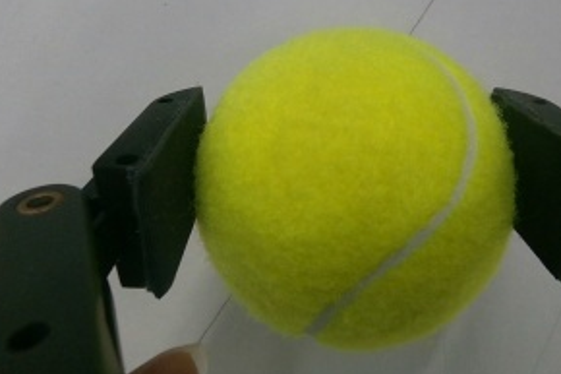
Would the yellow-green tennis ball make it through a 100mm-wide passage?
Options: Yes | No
Yes
